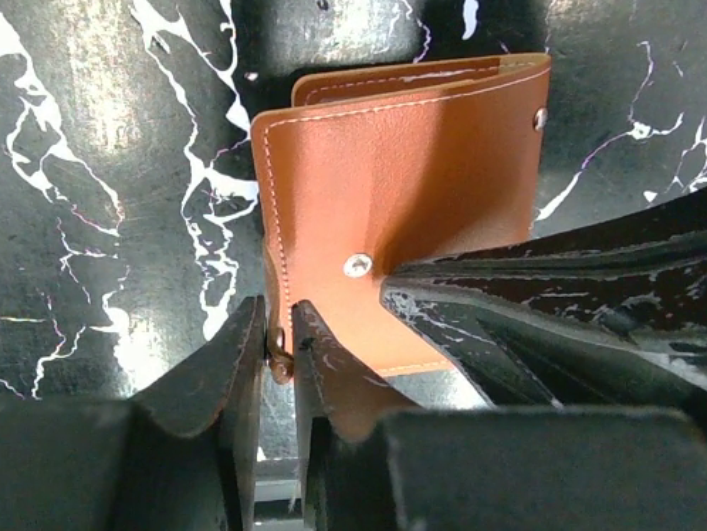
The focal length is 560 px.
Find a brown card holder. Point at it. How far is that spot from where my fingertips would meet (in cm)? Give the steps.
Where the fingertips would meet: at (277, 307), depth ≈ 14.9 cm
Brown card holder: at (406, 162), depth ≈ 14.7 cm
Forward = object depth - fingertip depth = 14.7 - 14.9 = -0.2 cm
Right of the fingertips ≈ 3.4 cm
Down from the fingertips ≈ -3.9 cm
Straight-line distance = sqrt(forward^2 + right^2 + down^2) = sqrt((-0.2)^2 + 3.4^2 + (-3.9)^2) = 5.2 cm
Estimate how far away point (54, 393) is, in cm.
20.4
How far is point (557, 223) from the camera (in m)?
0.183
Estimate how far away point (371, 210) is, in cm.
15.4
